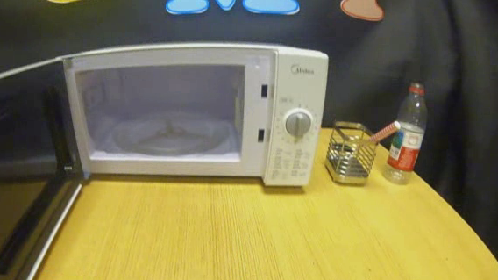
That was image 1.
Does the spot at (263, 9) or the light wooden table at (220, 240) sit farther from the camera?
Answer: The spot at (263, 9) sits farther back.
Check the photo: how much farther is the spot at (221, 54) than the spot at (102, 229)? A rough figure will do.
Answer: That's about 5 cm.
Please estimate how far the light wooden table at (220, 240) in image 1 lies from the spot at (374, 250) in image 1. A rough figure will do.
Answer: Roughly 20 cm in a straight line.
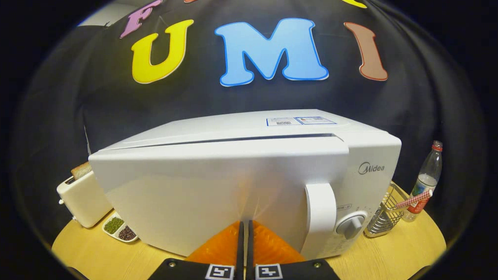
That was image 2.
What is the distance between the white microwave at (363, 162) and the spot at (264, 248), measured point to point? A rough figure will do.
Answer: roughly 11 cm
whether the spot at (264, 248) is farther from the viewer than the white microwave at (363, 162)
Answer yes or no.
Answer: no
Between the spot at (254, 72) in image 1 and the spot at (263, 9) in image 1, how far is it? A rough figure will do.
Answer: ~43 cm
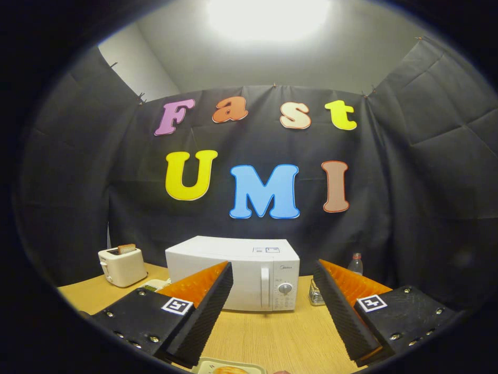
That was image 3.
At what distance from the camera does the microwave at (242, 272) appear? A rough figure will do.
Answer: About 41 cm.
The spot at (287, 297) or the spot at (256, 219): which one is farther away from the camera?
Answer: The more distant is the spot at (256, 219).
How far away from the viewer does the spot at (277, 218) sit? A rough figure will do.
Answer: Roughly 80 cm from the viewpoint.
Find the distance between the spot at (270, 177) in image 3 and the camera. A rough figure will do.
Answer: Roughly 84 cm.
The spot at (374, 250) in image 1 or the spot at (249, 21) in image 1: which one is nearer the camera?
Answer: Going with the spot at (374, 250) in image 1.
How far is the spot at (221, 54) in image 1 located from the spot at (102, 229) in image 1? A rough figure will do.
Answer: Straight line: 31 cm.
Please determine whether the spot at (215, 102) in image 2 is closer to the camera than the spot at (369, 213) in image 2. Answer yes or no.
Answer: no
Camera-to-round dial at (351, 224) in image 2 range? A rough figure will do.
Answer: It's about 12 cm away.
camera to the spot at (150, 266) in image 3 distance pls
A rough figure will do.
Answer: Looks like 75 cm.
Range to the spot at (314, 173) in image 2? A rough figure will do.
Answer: About 11 cm.
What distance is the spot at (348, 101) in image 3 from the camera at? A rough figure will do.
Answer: About 85 cm from the camera.
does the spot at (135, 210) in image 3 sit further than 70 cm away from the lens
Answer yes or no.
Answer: yes
